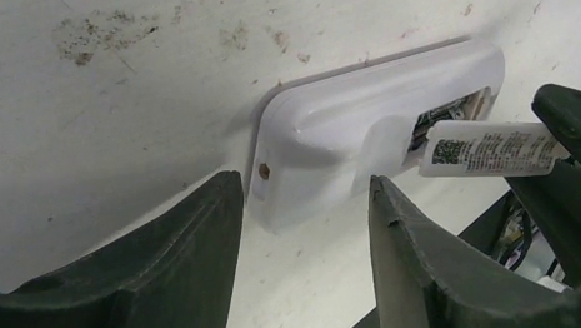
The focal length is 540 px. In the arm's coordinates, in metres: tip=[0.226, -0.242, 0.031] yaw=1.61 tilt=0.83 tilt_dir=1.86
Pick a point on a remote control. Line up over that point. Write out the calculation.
Remote control: pixel (346, 128)
Where the gripper would land: (276, 162)
Gap right in the picture ≈ 0.023 m
Gap up in the picture ≈ 0.002 m
Picture right, in the arm's axes = (cos(yaw), sin(yaw)) = (cos(1.61), sin(1.61)) = (-0.039, 0.999)
Picture up, in the arm's axes = (-sin(yaw), cos(yaw)) = (-0.999, -0.039)
Move = gap right × picture right + gap up × picture up = 0.023 × (-0.039, 0.999) + 0.002 × (-0.999, -0.039) = (-0.003, 0.023) m
Target = tip + move = (0.226, -0.242) + (-0.003, 0.023) = (0.223, -0.219) m
Length of the move = √((-0.003)² + 0.023²) = 0.023 m
Lined up before the move (within 0.02 m)? 0.023 ≥ 0.02, so no
